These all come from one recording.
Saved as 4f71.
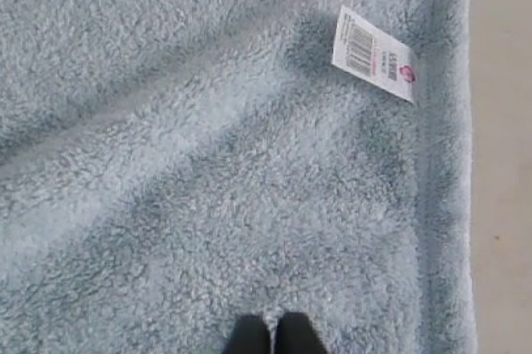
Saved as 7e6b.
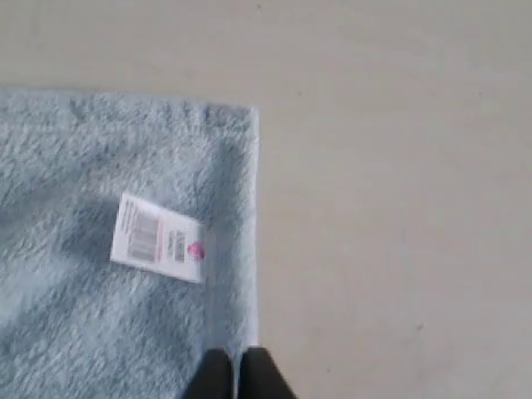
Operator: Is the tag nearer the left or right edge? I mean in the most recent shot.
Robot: Left.
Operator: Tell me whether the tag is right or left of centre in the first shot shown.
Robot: Right.
